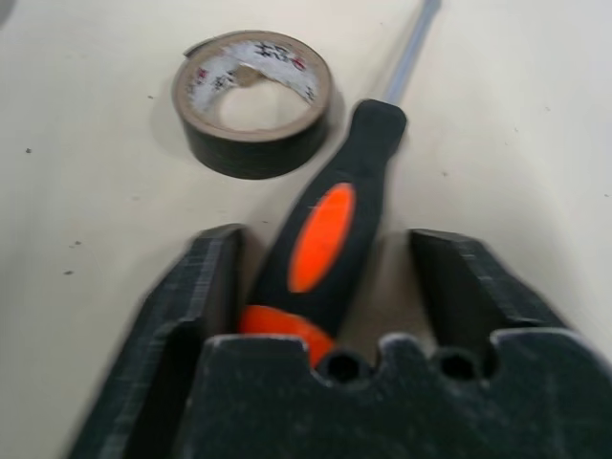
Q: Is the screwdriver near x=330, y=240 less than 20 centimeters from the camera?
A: yes
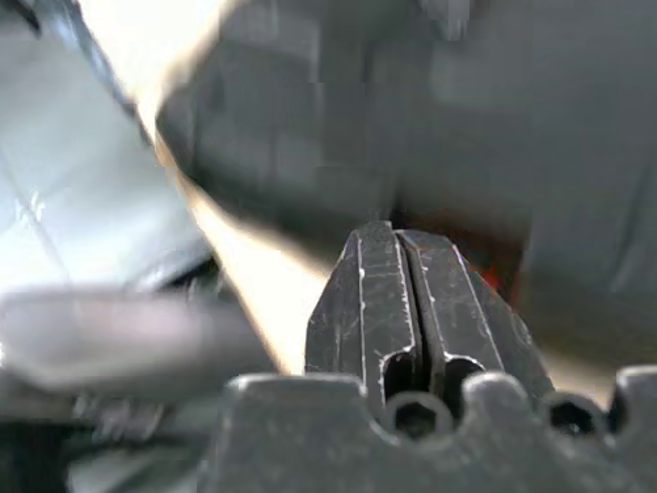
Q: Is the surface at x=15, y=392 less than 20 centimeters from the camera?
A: no
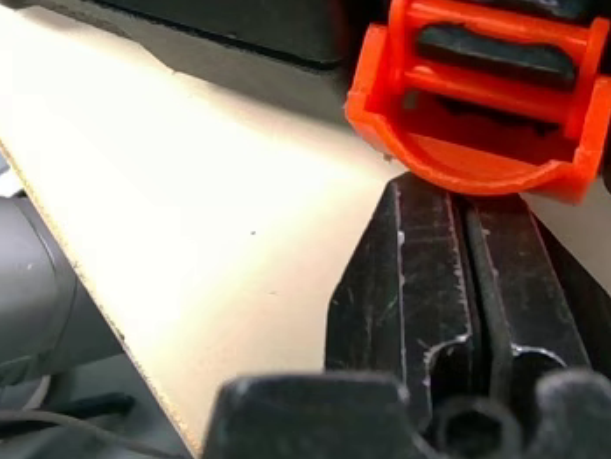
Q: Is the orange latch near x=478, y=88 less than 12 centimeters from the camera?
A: yes
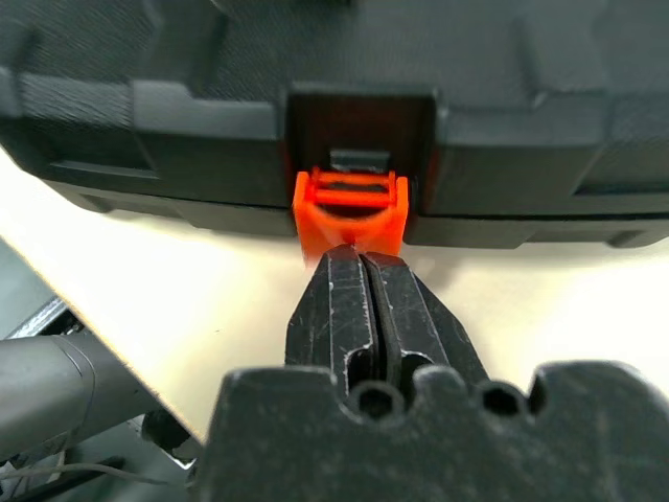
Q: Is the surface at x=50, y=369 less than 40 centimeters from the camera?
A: yes
